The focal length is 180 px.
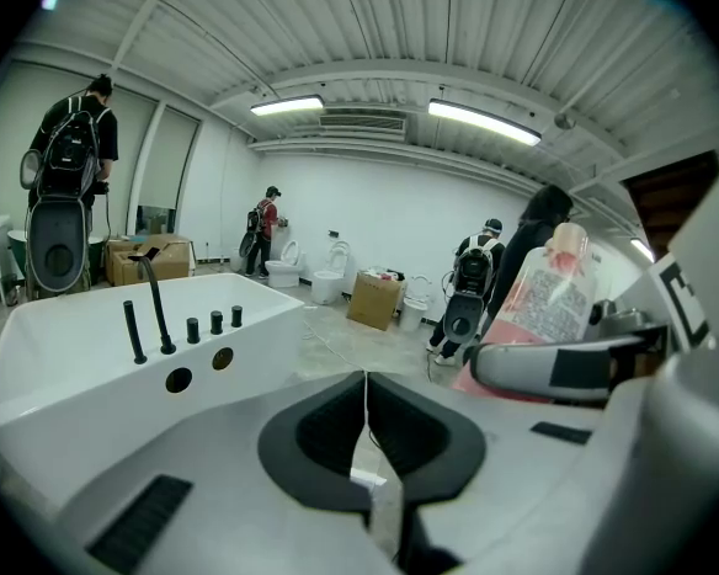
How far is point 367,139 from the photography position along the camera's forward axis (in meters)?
2.460

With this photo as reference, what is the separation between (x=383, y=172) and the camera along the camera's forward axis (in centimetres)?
291.0

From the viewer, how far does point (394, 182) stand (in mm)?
2893

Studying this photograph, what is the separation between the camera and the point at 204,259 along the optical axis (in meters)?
3.150

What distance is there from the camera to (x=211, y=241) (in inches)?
124.89

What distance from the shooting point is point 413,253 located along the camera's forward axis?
9.860ft

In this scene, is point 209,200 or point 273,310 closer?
point 273,310

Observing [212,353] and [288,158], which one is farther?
[288,158]

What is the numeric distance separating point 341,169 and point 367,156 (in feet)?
1.742

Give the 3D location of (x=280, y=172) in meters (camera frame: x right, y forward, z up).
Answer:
(-1.713, 3.438, 2.444)

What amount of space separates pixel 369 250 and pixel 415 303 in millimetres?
1203

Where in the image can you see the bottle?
(546, 292)

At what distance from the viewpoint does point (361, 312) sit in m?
2.508

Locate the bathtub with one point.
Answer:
[83, 347]

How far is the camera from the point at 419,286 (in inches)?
111.41

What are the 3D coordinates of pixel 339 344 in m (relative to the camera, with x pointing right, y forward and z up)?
(-0.216, 1.925, -0.601)

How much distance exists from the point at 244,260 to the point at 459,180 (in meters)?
4.097

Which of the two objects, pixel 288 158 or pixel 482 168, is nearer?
pixel 482 168

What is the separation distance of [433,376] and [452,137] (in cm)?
327.1
